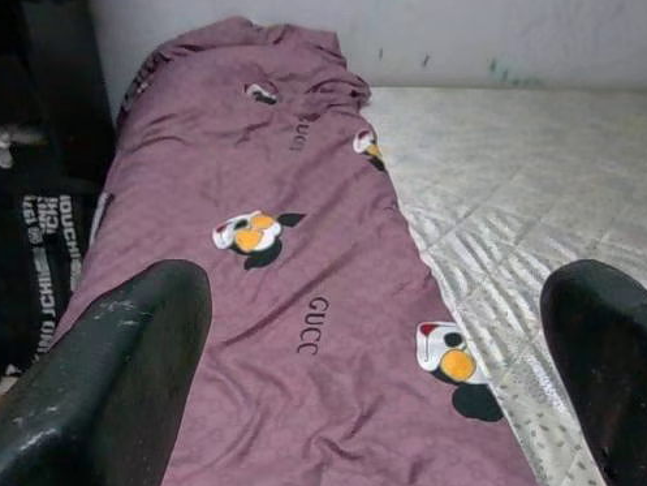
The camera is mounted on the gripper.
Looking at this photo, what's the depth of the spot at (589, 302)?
8.5 cm.
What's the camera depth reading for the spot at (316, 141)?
I'd say 93.0 cm.
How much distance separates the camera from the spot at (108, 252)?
It's roughly 68.1 cm from the lens.
